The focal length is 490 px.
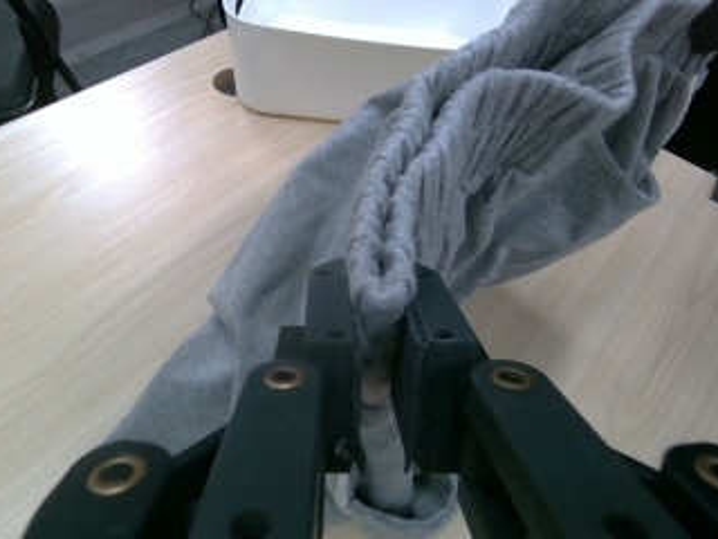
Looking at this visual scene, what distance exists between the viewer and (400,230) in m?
0.104

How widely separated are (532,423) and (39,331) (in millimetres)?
337

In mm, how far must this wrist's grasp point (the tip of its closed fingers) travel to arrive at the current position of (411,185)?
30

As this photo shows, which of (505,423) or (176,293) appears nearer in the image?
(505,423)

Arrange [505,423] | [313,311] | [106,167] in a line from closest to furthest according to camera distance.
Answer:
[505,423]
[313,311]
[106,167]

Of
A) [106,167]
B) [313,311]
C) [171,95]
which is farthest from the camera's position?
[171,95]

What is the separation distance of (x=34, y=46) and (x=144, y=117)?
21.00 inches

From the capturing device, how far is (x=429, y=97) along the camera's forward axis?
144 millimetres

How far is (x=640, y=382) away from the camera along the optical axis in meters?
0.352

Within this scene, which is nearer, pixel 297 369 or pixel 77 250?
pixel 297 369

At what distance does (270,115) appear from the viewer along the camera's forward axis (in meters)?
0.464

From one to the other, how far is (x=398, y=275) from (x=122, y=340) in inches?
10.85

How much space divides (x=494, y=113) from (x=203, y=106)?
382 millimetres

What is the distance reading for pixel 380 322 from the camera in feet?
0.307

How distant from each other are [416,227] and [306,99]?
0.361 metres

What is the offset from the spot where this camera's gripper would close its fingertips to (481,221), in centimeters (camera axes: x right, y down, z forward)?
(4.1, -2.4, 6.0)

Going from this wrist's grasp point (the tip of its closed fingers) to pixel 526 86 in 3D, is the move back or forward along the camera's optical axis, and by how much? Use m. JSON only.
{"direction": "forward", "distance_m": 0.024}

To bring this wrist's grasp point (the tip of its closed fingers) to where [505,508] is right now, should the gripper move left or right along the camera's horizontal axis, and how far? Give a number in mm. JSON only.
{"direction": "right", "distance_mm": 19}

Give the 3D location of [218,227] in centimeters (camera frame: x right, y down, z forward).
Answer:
(-11.1, -3.3, 37.7)

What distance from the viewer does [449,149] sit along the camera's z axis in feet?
0.430

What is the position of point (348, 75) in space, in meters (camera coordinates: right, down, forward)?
(-0.009, -0.167, 0.420)

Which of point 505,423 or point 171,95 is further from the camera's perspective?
point 171,95

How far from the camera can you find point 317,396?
0.067 m

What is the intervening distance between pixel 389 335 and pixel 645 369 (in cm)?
33.4

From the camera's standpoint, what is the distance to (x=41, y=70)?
2.687 ft

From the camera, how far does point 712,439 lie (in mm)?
335

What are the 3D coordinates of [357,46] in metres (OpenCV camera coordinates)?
(-0.002, -0.181, 0.395)
